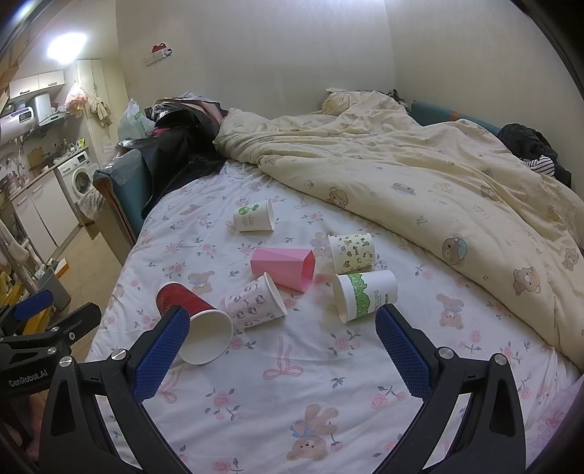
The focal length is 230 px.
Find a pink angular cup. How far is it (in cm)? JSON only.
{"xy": [291, 267], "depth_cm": 33.1}
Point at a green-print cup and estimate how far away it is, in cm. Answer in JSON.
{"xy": [360, 293], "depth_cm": 26.7}
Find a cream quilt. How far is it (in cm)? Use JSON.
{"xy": [447, 186], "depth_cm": 42.5}
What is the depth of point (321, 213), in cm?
50.2
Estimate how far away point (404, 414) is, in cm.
17.4
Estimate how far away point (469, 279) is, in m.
0.285
